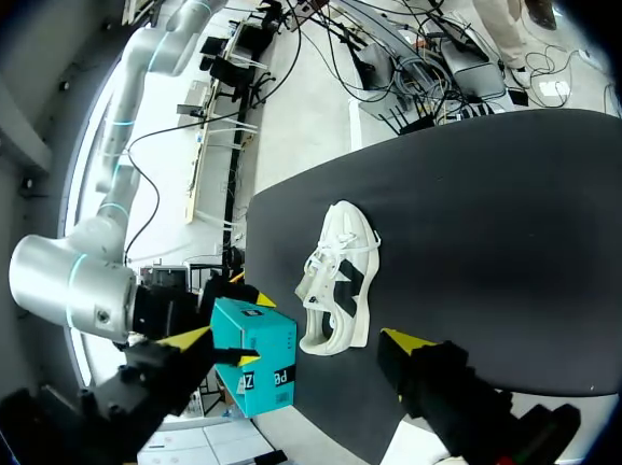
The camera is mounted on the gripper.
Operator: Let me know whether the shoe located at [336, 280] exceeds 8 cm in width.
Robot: yes
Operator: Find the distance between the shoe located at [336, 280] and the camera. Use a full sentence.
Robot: The z-distance from the camera to the shoe located at [336, 280] is 0.378 m.
